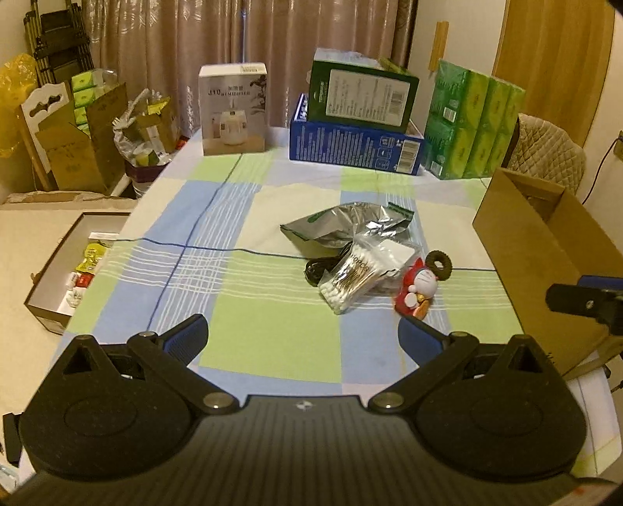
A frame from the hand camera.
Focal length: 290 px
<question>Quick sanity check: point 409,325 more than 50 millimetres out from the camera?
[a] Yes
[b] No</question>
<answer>[a] Yes</answer>
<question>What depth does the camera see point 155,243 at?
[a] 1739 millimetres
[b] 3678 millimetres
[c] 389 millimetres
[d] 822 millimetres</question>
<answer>[c] 389 millimetres</answer>
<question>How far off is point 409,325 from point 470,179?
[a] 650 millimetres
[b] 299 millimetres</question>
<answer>[a] 650 millimetres</answer>
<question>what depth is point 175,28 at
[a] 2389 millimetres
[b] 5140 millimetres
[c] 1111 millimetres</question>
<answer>[c] 1111 millimetres</answer>
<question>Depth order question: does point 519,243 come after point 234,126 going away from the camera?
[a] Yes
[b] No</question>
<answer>[b] No</answer>
